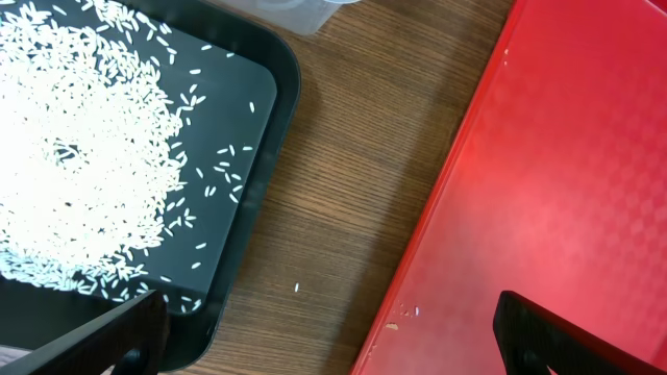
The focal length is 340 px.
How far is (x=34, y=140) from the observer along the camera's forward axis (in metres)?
0.179

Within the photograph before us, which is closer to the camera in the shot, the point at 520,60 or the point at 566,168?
the point at 520,60

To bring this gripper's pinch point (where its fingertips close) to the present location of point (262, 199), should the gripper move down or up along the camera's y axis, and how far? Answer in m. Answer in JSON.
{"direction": "up", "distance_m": 0.027}

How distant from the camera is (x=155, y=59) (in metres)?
0.184

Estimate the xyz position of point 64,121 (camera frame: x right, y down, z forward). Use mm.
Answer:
(-146, -36, 180)

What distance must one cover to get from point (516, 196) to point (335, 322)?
0.160 meters

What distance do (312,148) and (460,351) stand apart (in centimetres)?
19.7

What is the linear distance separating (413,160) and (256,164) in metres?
0.102

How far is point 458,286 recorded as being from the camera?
0.252 meters

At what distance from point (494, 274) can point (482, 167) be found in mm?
85

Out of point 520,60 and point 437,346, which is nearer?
point 520,60

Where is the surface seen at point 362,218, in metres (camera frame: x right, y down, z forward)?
(0.018, 0.020, 0.228)

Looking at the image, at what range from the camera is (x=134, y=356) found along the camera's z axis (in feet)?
0.270

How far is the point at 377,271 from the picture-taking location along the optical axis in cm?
23.8

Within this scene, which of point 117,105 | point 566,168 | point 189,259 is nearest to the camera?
point 117,105

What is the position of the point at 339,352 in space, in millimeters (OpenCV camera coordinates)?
(3, 119, 245)

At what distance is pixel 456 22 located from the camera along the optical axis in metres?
0.216

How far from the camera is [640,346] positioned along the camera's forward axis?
0.996 ft

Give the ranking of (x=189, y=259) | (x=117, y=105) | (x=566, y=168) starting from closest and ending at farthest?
1. (x=117, y=105)
2. (x=189, y=259)
3. (x=566, y=168)

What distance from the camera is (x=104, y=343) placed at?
0.070 m

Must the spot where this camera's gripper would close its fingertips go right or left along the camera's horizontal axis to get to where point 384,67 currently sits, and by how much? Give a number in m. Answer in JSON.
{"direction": "right", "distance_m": 0.032}

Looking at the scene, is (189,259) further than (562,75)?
No

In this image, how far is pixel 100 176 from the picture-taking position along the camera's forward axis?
0.188 meters

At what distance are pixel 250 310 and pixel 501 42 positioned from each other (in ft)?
0.802

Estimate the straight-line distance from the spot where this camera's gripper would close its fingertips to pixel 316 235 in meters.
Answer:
0.130

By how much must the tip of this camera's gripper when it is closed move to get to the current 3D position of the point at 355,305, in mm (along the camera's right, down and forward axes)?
(16, 49, 145)

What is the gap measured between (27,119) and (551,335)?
243 mm
